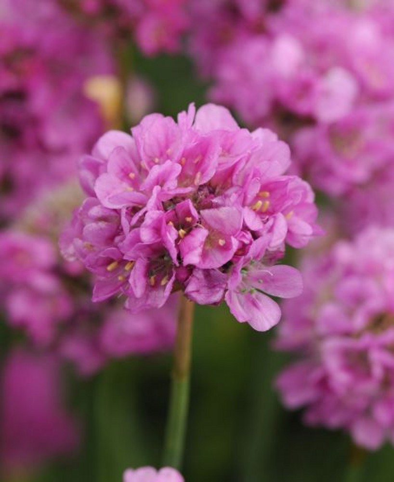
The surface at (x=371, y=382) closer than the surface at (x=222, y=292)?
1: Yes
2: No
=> 2: No
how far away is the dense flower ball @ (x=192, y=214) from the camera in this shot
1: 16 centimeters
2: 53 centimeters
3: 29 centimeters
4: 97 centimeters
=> 1: 16 centimeters
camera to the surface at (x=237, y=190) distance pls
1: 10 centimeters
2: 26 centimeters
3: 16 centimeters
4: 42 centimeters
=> 3: 16 centimeters
